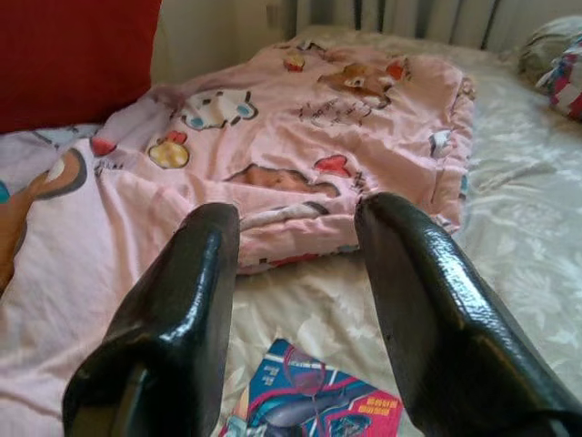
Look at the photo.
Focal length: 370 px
The photo places the surface at (291, 300) at a depth of 448 mm.
The surface at (147, 238) and the surface at (284, 92) are 546 mm apart.
From the camera's viewpoint, the farther of the surface at (57, 360) and the surface at (147, 238) is the surface at (147, 238).
